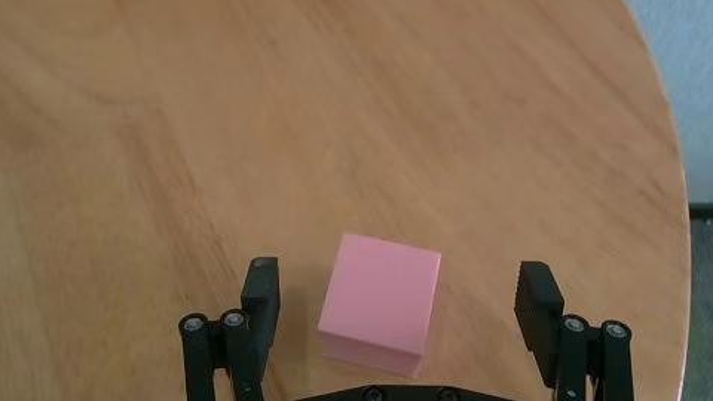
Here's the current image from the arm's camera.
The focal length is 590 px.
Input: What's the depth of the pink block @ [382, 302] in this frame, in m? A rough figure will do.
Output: Approximately 0.17 m.
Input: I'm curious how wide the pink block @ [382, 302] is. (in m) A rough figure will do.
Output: Around 0.03 m across.
